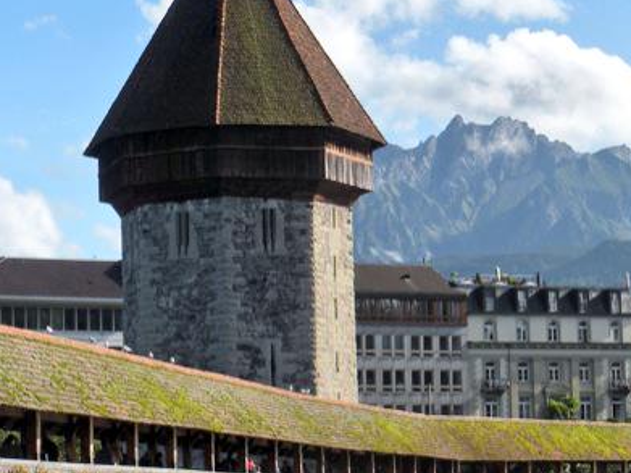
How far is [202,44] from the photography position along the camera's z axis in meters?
70.3

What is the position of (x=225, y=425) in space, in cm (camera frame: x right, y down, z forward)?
(-197, 411, 4613)

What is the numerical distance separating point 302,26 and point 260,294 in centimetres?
1122

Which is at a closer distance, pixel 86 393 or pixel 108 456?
pixel 86 393

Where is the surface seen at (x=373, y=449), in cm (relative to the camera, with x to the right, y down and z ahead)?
(162, 596, 5941)

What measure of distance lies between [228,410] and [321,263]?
20948 mm

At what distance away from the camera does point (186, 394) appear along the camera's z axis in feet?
147

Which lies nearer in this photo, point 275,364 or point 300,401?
point 300,401

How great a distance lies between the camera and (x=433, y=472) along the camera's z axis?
69.9 meters

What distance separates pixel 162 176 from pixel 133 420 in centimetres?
2919

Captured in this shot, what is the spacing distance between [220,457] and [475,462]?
40.2ft

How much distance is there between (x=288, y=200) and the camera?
67.8 meters

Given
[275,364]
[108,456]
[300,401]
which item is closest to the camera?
[108,456]

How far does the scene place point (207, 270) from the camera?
67113 mm

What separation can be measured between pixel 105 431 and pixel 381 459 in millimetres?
21838

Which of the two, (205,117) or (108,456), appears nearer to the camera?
(108,456)

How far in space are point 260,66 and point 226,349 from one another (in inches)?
379

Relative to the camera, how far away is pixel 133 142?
69.3 metres

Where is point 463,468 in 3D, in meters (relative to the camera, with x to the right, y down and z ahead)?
(5.28, 8.27, 75.63)

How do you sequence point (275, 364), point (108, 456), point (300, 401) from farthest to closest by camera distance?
point (275, 364) → point (300, 401) → point (108, 456)

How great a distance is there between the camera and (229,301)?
66.9 m

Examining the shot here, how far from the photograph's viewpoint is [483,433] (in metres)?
74.2

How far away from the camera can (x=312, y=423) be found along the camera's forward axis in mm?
54772
